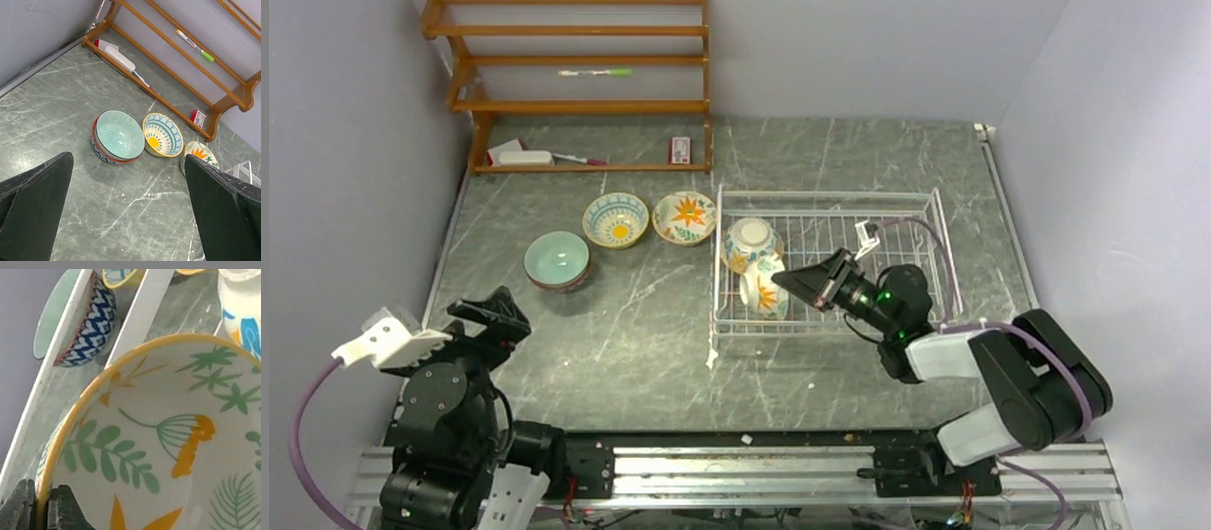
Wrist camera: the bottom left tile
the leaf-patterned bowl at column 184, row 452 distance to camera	0.190m
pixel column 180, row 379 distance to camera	0.176m
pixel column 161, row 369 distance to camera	0.170m
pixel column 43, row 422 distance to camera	0.642m
